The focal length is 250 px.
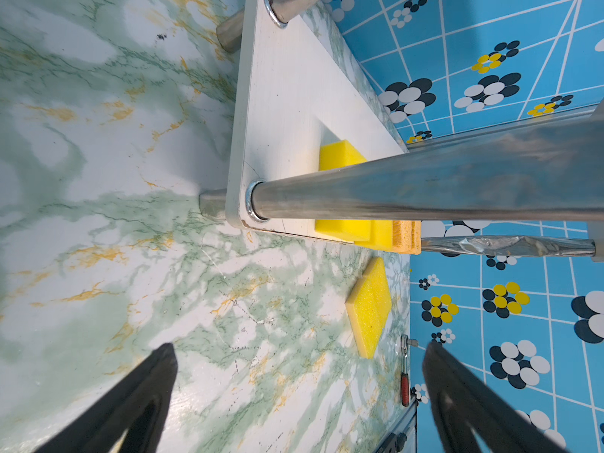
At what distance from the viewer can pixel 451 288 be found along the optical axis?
76.6 centimetres

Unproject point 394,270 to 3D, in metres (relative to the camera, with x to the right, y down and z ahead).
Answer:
(0.239, 0.103, 0.667)

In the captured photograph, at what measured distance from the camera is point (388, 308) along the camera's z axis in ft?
1.836

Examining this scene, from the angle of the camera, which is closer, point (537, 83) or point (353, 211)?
point (353, 211)

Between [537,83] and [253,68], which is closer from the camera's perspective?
[253,68]

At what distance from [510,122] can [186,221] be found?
91.4 cm

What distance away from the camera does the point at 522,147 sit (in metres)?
0.098

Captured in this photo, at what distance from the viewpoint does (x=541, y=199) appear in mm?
95

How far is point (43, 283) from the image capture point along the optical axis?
142 mm

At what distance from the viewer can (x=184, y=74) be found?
8.16 inches

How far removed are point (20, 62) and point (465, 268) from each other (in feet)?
2.988

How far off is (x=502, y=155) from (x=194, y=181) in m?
0.208

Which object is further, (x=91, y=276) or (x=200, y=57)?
(x=200, y=57)

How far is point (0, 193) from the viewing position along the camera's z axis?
12.8 cm

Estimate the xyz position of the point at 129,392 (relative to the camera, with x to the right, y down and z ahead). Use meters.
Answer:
(-0.048, 0.043, 0.073)

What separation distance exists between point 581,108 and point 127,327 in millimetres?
1025

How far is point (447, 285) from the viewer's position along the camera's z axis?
77.3cm
